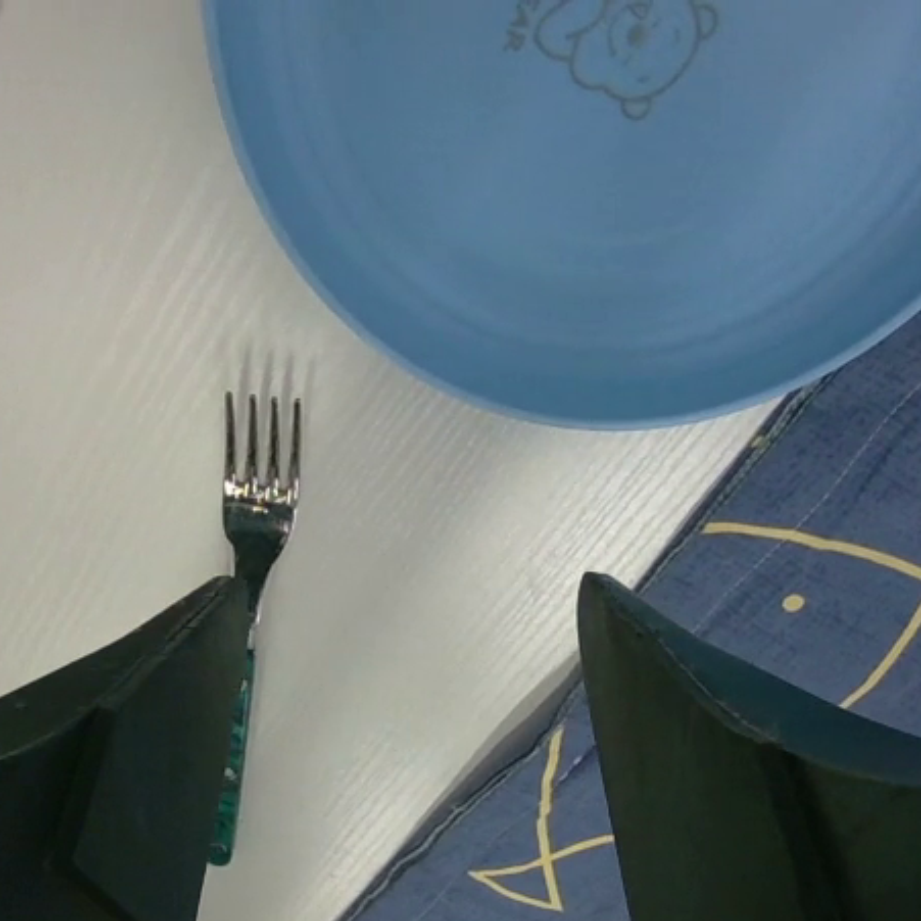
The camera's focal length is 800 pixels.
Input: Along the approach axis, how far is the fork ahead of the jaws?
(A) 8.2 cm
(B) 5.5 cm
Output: (A)
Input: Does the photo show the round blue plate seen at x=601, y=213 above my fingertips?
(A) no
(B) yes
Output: (B)
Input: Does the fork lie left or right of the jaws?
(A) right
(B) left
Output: (B)
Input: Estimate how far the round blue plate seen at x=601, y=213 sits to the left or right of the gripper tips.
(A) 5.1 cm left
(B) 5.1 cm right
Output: (B)
